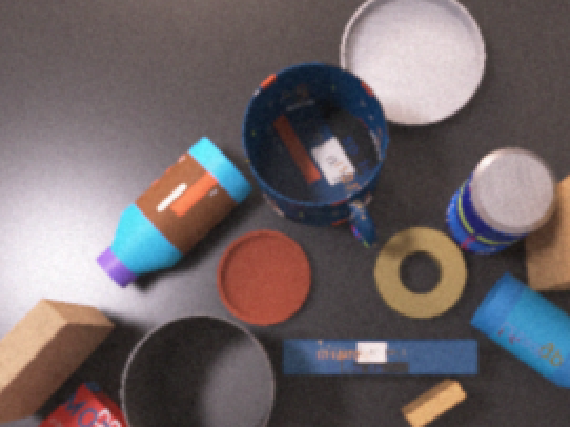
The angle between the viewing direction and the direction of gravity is 9°.
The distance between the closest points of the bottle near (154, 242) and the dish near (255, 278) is 1.8 centimetres.
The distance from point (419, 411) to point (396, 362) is 3.7 centimetres.
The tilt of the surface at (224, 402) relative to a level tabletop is 0°.
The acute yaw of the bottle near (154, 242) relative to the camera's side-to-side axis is 44°.
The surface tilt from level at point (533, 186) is 0°.
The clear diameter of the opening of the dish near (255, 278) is 6.2 centimetres.
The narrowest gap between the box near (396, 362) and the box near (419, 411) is 0.5 centimetres.
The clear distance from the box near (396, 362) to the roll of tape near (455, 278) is 1.6 centimetres.
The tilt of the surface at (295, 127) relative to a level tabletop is 0°.
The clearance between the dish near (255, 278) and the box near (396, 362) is 1.4 centimetres.
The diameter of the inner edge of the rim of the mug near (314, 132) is 9.1 centimetres.
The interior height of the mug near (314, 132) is 10.0 centimetres.
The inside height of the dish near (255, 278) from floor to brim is 0.8 centimetres.
